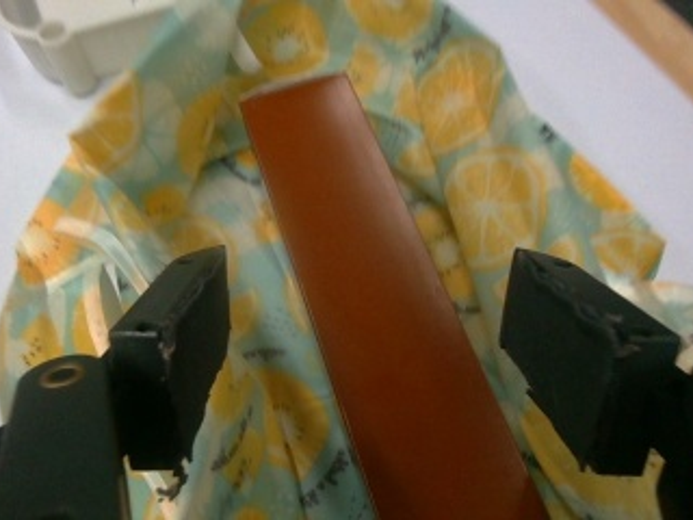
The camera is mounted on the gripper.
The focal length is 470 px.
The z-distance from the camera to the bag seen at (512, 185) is seven inches.
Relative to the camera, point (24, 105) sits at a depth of ten inches.
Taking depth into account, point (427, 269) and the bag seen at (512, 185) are two inches apart.
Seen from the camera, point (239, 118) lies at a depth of nine inches.
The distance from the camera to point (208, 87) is seven inches.
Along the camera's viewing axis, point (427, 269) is seven inches out.
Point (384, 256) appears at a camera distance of seven inches.
